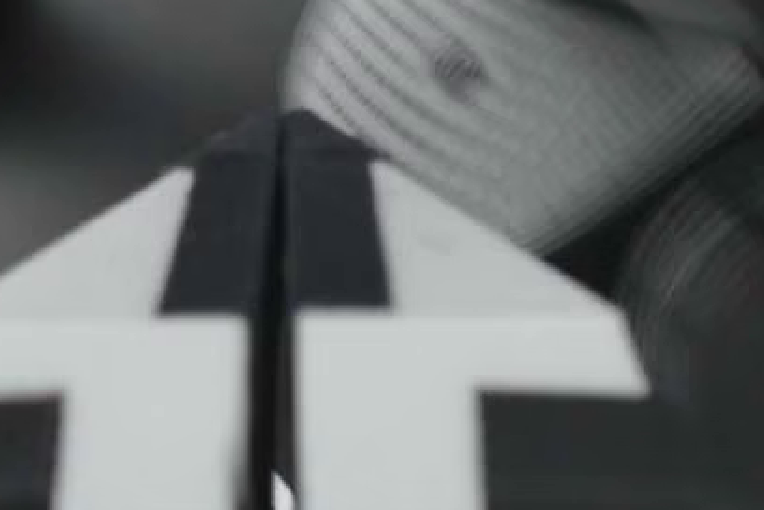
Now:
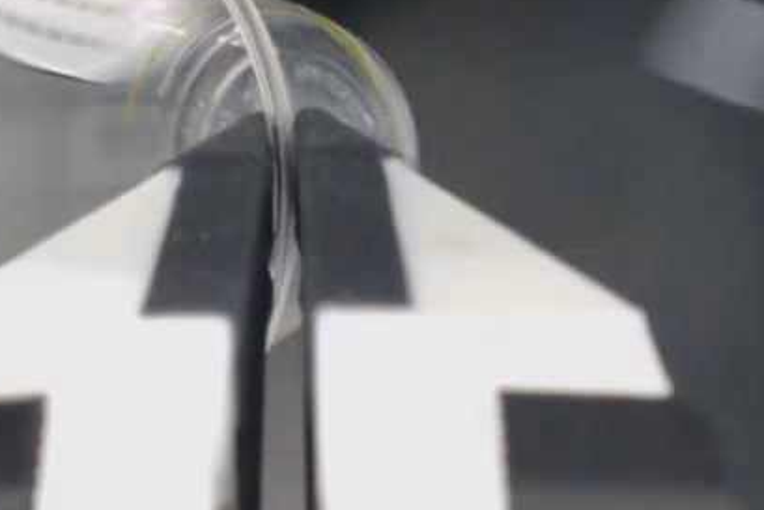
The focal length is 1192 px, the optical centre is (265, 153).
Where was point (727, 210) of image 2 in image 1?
out of view
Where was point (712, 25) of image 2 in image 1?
out of view
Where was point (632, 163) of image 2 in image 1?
out of view
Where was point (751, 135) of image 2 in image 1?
out of view
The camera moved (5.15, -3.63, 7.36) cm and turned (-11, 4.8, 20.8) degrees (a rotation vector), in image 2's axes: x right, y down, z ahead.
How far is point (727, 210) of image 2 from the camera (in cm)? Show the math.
Same point in image 1: out of view, so can't triangulate
Depth ≈ 22.2 cm
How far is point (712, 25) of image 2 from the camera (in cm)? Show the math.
Same point in image 1: out of view, so can't triangulate
Depth ≈ 22.5 cm
